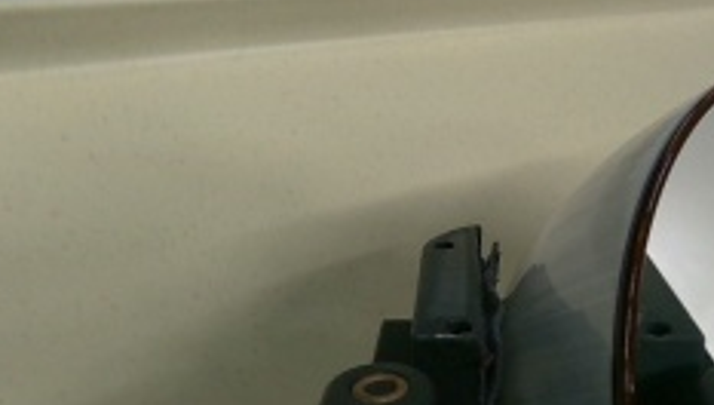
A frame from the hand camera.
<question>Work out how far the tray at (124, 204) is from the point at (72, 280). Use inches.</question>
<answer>0.7in</answer>
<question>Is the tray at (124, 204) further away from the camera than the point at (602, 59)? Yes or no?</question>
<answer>no</answer>
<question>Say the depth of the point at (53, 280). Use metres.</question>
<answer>Looks like 0.122m.</answer>
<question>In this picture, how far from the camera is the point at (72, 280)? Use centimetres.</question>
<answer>12.3cm, roughly.</answer>
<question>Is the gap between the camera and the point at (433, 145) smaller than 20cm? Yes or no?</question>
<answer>yes</answer>
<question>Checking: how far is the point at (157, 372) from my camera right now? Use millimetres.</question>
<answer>119mm from the camera.</answer>
